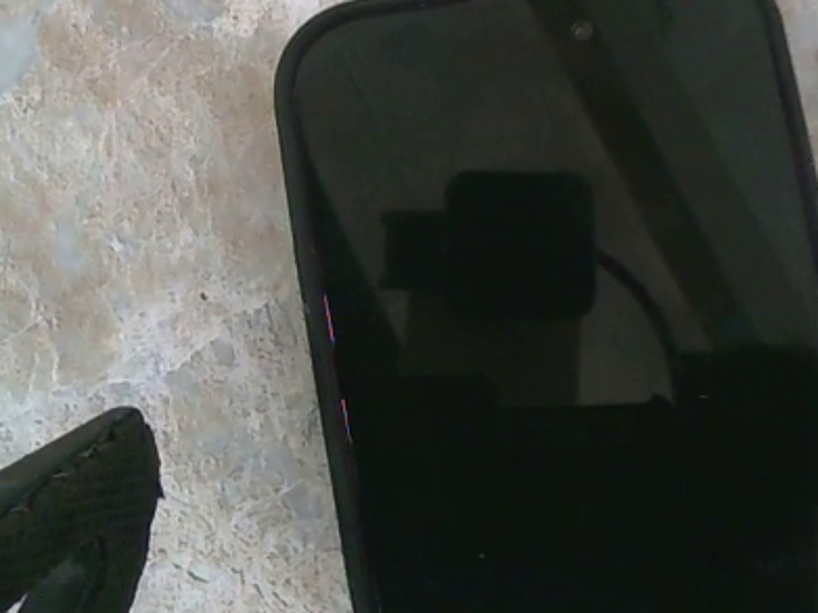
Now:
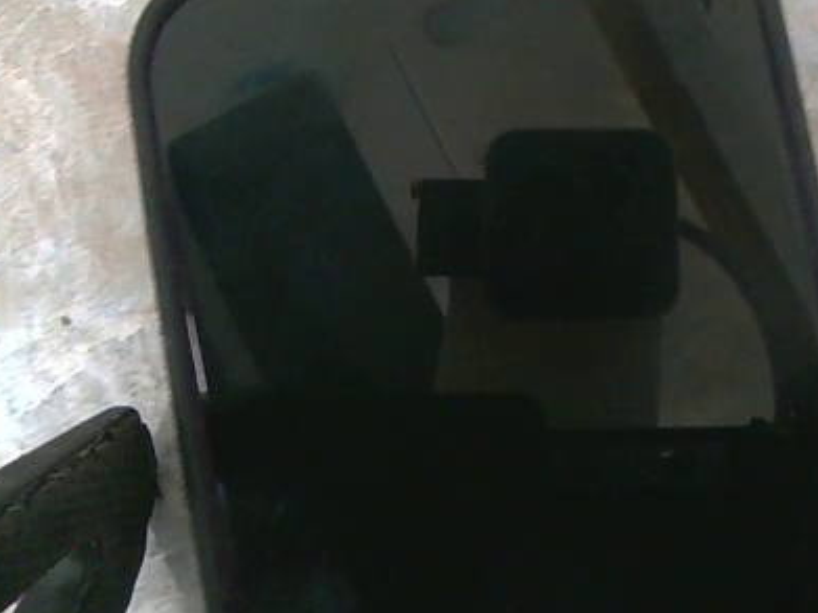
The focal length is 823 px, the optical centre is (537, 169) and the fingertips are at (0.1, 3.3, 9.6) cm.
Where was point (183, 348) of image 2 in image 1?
[321, 314]
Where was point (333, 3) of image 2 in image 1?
[441, 39]
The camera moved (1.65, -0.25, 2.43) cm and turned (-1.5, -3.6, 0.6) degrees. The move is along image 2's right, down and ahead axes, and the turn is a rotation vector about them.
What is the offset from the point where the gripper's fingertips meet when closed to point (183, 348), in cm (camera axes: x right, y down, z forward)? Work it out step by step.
Match in image 1: (321, 314)
Lens distortion: small
Without the rotation = (321, 314) rotated by (1.5, 3.6, -0.6) degrees = (378, 292)
Disparity in x = 378 - 183 = 195 px
Pixels from centre = 378 - 537 = -159 px
Depth = (focal length * move right - pixels from centre * move ahead) / disparity = (823 * 1.65 - (-159) * 2.43) / 195 = (1357.95 - (-386.37)) / 195 = 1744.32 / 195 = 8.9 cm
Right of the camera = (x - centre x) * depth / focal length = (183 - 537) * 8.9 / 823 = -3.8 cm
Down from the camera = (y - centre y) * depth / focal length = (348 - 169) * 8.9 / 823 = 1.9 cm
Offset = (right, down, depth) - fingertips = (-3.8, 1.9, 8.9) - (0.1, 3.3, 9.6) = (-3.9, -1.4, -0.7) cm
Is that point where the fingertips would close? maybe
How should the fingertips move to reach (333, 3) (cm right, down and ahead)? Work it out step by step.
Match in image 1: (441, 39)
Lens distortion: small
Without the rotation = (441, 39) rotated by (1.5, 3.6, -0.6) degrees = (491, 18)
Disparity in x = 491 - 333 = 158 px
Pixels from centre = 491 - 537 = -46 px
Depth = (focal length * move right - pixels from centre * move ahead) / disparity = (823 * 1.65 - (-46) * 2.43) / 158 = (1357.95 - (-111.78)) / 158 = 1469.73 / 158 = 9.3 cm
Right of the camera = (x - centre x) * depth / focal length = (333 - 537) * 9.3 / 823 = -2.3 cm
Down from the camera = (y - centre y) * depth / focal length = (3 - 169) * 9.3 / 823 = -1.9 cm
Offset = (right, down, depth) - fingertips = (-2.3, -1.9, 9.3) - (0.1, 3.3, 9.6) = (-2.4, -5.2, -0.3) cm
Is that point where the fingertips would close? no
